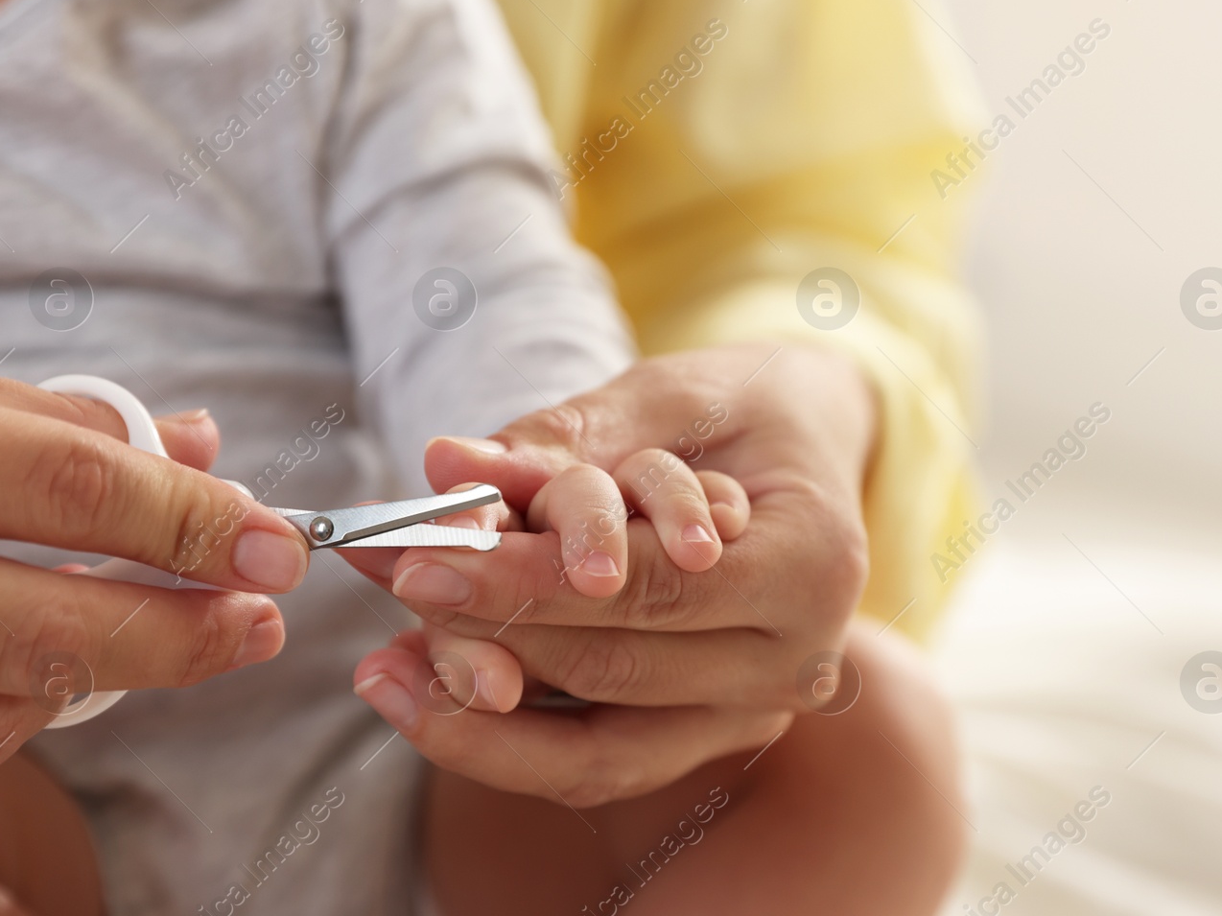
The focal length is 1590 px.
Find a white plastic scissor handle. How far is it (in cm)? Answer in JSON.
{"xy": [117, 568], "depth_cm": 23.3}
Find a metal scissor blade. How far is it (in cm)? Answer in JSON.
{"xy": [384, 516], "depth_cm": 22.9}
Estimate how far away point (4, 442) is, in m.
0.210
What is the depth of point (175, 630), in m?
0.224
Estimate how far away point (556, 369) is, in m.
0.308
